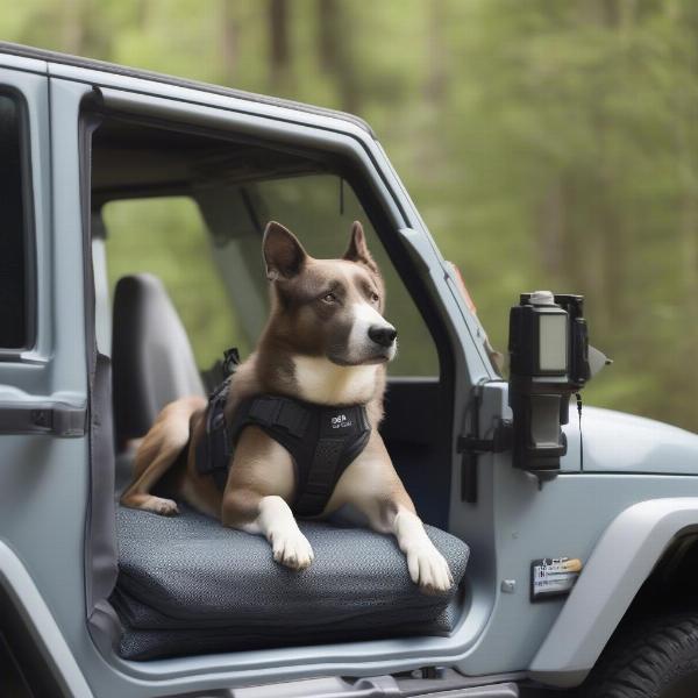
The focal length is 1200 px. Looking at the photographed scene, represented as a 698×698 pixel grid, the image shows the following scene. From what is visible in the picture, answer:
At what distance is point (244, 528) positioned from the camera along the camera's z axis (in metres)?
3.15

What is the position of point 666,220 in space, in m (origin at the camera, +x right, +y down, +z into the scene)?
(3.38, -1.37, 12.76)

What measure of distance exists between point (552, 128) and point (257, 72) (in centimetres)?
314

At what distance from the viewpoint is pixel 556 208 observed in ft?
41.9

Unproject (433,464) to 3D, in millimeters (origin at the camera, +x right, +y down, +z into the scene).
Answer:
(249, 341, 3527)

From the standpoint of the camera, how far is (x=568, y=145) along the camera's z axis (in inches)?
492

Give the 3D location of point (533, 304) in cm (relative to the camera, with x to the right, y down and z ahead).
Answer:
(48, -12, 311)

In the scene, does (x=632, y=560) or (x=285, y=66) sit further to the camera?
(x=285, y=66)

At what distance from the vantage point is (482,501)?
3221 mm

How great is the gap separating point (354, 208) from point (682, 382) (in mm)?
9580

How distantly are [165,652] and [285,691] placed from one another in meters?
0.30

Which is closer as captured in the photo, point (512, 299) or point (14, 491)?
point (14, 491)

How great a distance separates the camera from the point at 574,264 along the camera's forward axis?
513 inches

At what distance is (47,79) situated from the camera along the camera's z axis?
8.75 feet

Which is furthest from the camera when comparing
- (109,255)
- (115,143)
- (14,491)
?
(109,255)

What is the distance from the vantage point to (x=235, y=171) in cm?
404

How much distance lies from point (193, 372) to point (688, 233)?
9.20 metres

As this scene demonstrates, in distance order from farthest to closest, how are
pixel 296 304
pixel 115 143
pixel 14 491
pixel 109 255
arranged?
pixel 109 255
pixel 115 143
pixel 296 304
pixel 14 491

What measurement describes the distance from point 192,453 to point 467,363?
0.93m

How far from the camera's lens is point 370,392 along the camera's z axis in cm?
330

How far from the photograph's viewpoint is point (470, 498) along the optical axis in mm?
3254

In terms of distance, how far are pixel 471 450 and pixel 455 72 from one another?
9.98 meters

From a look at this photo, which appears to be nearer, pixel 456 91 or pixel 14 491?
pixel 14 491
